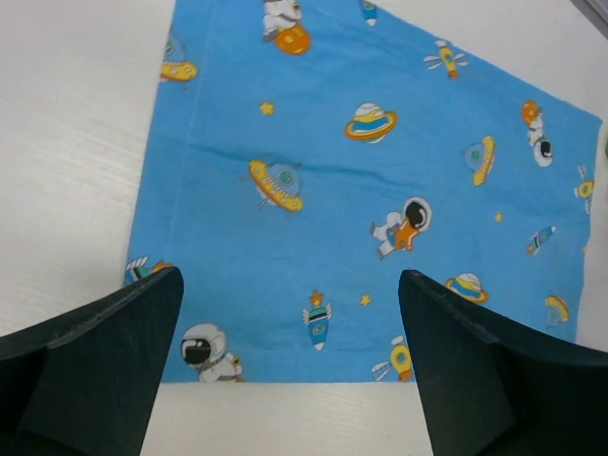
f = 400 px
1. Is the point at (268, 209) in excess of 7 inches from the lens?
yes
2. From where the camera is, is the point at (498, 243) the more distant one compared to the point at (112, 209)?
yes
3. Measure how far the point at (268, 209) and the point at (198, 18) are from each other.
6.1 inches
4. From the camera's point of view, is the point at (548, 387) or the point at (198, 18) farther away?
the point at (198, 18)
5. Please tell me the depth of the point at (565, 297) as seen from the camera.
19.3 inches
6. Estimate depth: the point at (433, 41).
15.6 inches
